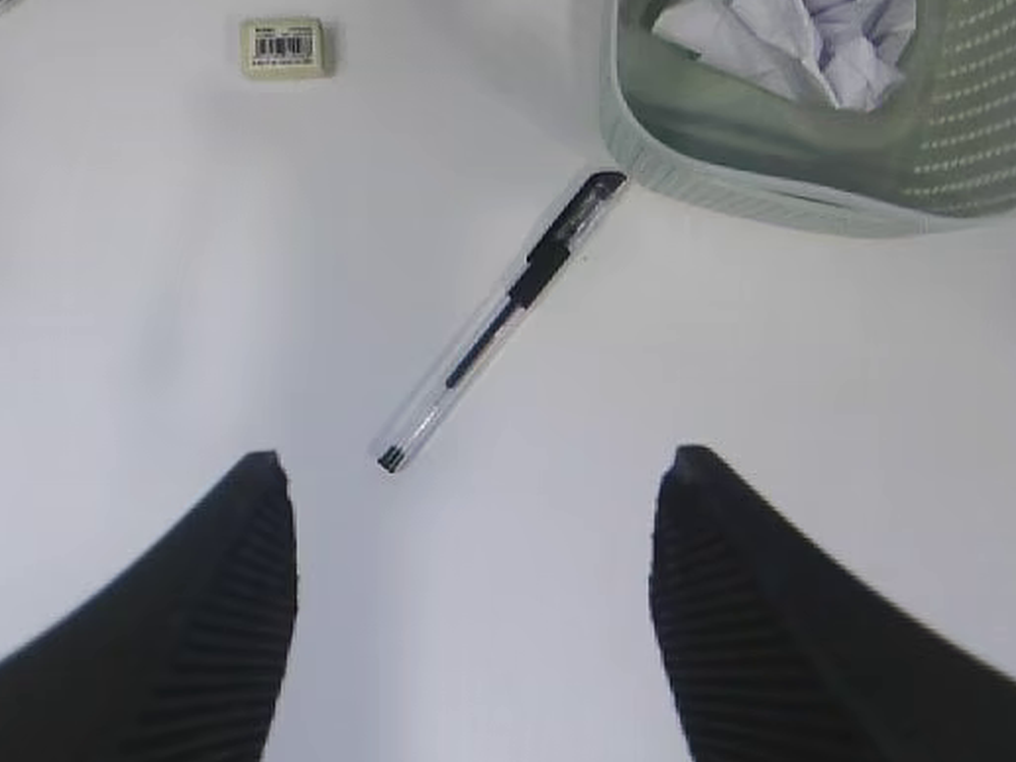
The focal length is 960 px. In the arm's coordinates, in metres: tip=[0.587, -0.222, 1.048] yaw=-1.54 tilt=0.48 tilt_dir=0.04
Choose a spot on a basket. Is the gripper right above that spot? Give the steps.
Basket: pixel (946, 136)
Spot straight below the gripper: (458, 376)
Error right in the picture ≈ 0.193 m
Error up in the picture ≈ 0.094 m
Picture right, in the arm's axes = (cos(yaw), sin(yaw)) = (cos(-1.54), sin(-1.54)) = (0.031, -1.000)
Picture up, in the arm's axes = (-sin(yaw), cos(yaw)) = (1.000, 0.031)
Move = error right × picture right + error up × picture up = 0.193 × (0.031, -1.000) + 0.094 × (1.000, 0.031) = (0.100, -0.190) m
Target = tip + move = (0.587, -0.222) + (0.100, -0.190) = (0.687, -0.412) m
Length of the move = √(0.100² + (-0.190)²) = 0.215 m
Lined up (within 0.02 m)? 0.215 ≥ 0.02, so no
